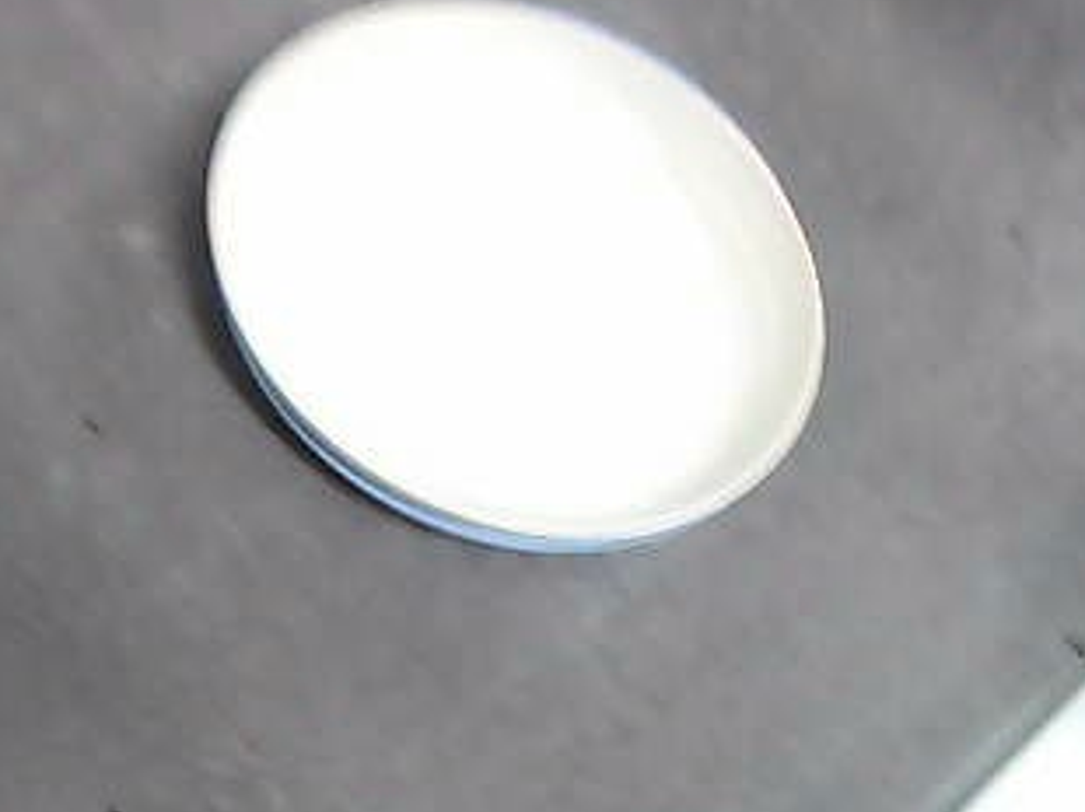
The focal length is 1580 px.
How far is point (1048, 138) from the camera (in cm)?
61.4
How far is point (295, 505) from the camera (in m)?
0.491
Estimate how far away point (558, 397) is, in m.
0.513
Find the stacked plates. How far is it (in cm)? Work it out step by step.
Location: (512, 267)
Endpoints: (215, 274), (817, 274)
Apparent span = 817 - 215 = 602 px
True span ≈ 20.1 cm
Distance = focal length * true span / apparent span = 1580 * 20.1 / 602 = 52.8 cm
